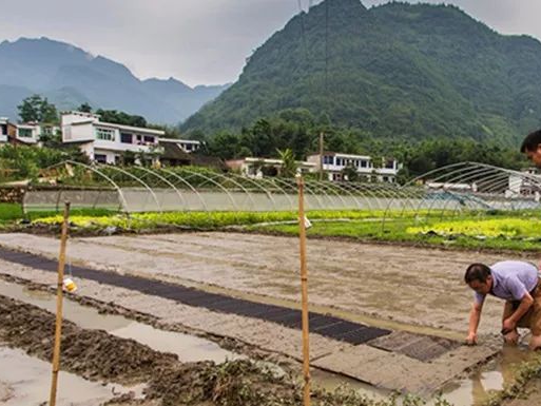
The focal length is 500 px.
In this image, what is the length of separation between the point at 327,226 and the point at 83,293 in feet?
44.5

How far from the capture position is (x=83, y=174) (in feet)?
80.5

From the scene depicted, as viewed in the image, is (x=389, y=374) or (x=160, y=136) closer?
(x=389, y=374)

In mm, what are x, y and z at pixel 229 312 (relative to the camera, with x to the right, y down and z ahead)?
(-492, 1315, 6004)

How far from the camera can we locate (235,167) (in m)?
52.9

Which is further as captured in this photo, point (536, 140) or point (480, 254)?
point (480, 254)

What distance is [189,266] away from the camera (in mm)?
9808

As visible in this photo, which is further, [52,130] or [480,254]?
[52,130]

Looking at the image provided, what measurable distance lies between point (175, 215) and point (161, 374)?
1583 centimetres

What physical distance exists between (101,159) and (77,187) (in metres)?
26.9

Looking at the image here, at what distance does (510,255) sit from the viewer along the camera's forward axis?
446 inches

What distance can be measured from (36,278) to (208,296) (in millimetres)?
3060

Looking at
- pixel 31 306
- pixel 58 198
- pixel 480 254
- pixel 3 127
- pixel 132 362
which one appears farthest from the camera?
pixel 3 127

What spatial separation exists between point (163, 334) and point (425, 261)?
7220mm

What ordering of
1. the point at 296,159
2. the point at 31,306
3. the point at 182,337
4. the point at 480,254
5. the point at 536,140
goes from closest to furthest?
1. the point at 536,140
2. the point at 182,337
3. the point at 31,306
4. the point at 480,254
5. the point at 296,159

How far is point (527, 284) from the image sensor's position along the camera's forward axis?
438 centimetres

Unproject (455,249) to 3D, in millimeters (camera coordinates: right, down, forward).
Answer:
(4705, 1183, 12571)

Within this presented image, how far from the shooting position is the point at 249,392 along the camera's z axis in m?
3.36

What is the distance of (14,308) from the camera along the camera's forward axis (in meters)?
5.95

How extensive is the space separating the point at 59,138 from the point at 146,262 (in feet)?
150

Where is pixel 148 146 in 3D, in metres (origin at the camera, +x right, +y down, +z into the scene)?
(-12.10, -5.64, 49.86)

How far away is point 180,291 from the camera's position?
7277 mm

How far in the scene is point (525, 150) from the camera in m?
3.60
